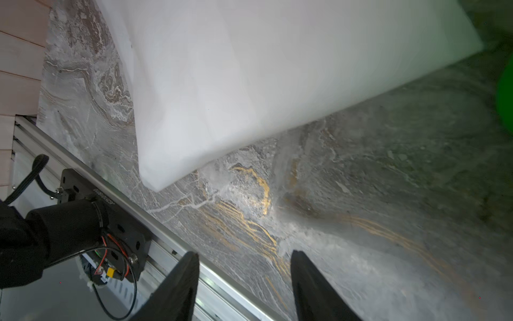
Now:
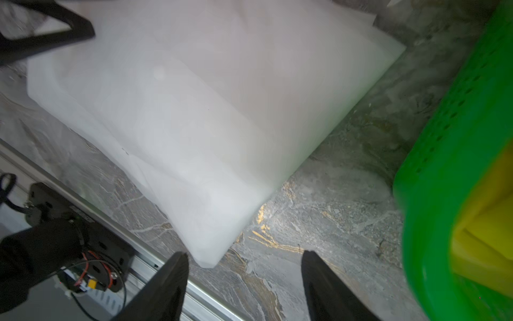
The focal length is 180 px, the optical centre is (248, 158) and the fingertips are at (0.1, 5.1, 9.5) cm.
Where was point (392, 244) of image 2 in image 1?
[509, 199]
